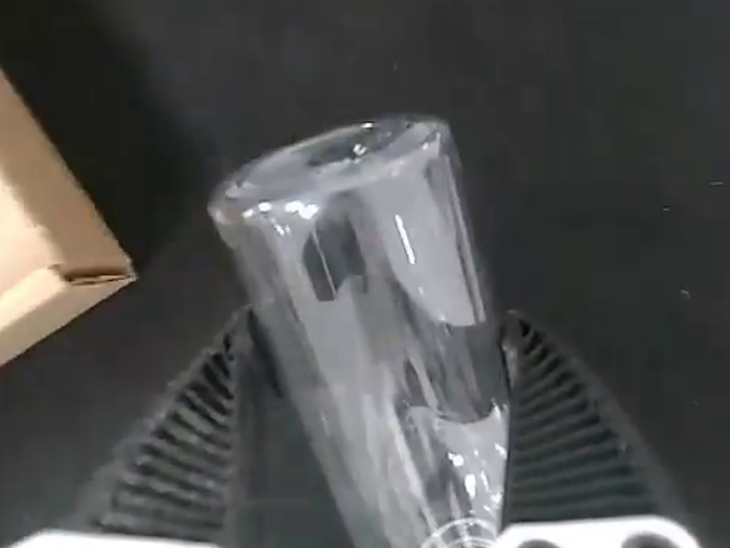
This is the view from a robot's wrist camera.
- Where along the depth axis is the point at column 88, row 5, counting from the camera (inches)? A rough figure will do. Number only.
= 8
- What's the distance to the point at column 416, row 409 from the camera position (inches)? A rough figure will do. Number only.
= 5
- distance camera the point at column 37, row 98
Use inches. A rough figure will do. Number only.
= 8
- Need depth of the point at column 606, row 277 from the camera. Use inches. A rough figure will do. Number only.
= 8
